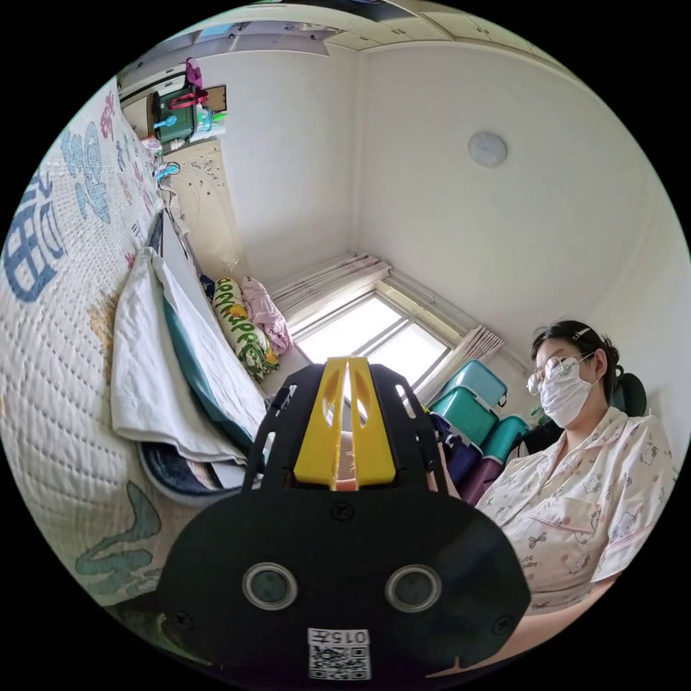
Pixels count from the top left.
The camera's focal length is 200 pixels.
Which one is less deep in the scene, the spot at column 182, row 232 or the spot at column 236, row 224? The spot at column 182, row 232 is the nearer one.
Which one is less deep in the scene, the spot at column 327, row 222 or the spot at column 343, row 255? The spot at column 327, row 222 is the nearer one.
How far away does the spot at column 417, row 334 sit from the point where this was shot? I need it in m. Depth: 3.79 metres.
